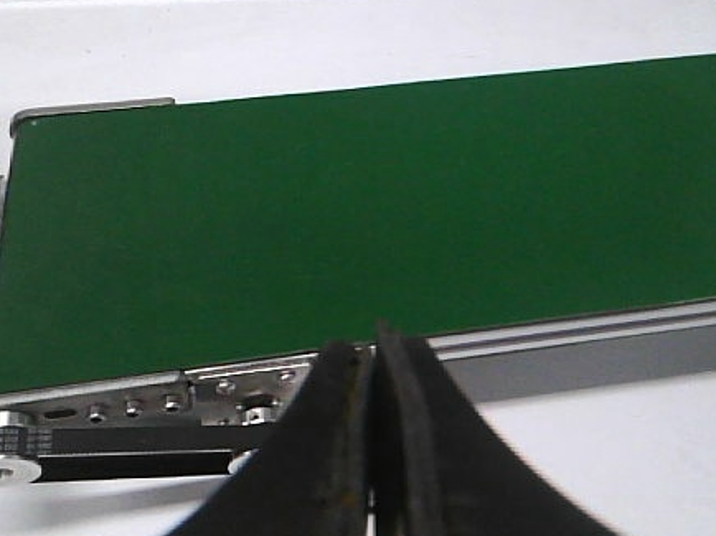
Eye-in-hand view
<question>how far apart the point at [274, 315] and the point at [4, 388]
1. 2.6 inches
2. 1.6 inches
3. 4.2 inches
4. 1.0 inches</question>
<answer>3.</answer>
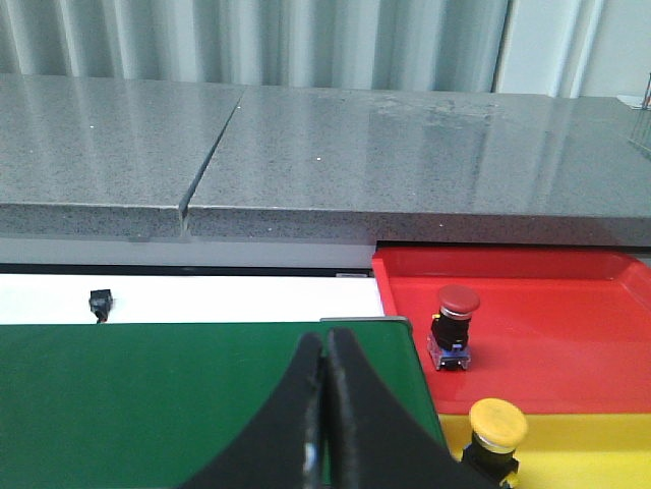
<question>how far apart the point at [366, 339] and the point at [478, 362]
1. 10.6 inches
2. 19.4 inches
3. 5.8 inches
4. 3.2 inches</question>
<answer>3.</answer>
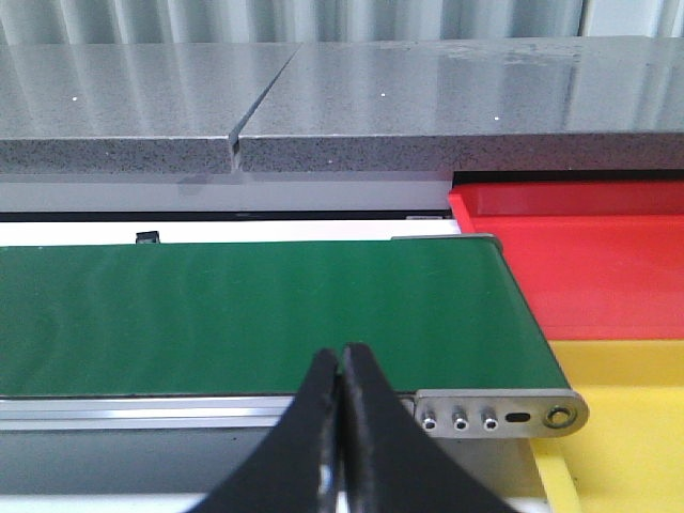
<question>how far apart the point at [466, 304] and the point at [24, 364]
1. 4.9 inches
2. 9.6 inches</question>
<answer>2.</answer>
